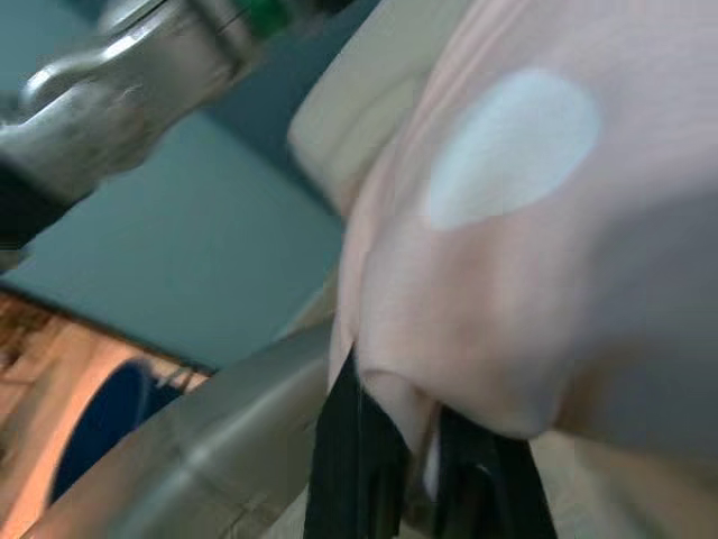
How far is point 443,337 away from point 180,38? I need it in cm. 19.8 centimetres
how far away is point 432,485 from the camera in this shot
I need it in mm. It's 70 millimetres away.
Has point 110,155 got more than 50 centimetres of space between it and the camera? No
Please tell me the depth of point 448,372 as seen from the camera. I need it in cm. The camera is 6.5 centimetres from point 448,372.
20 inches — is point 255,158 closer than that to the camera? No
